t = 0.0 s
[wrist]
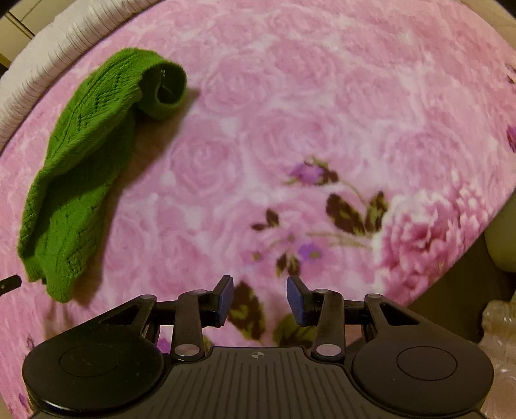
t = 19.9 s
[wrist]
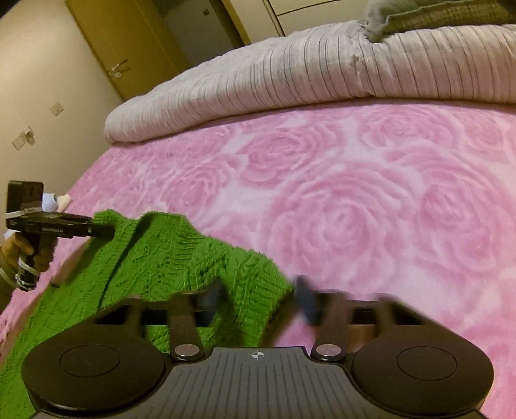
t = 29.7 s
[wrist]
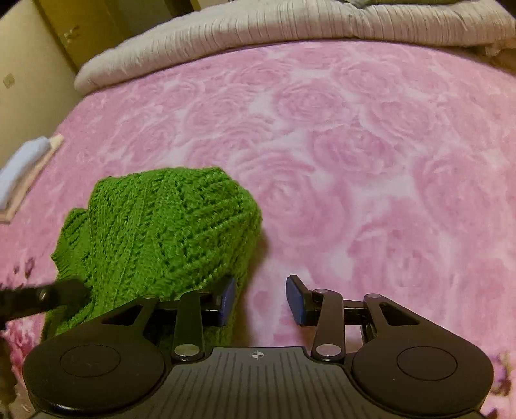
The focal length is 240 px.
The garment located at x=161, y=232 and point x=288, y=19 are 23.3 inches apart.
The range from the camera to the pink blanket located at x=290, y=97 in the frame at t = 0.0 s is 11.2 inches.
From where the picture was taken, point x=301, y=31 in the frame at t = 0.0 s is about 12.2 inches away.
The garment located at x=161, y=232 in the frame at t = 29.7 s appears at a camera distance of 5.5 inches.
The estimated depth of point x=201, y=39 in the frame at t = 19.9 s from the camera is 92.2 inches.
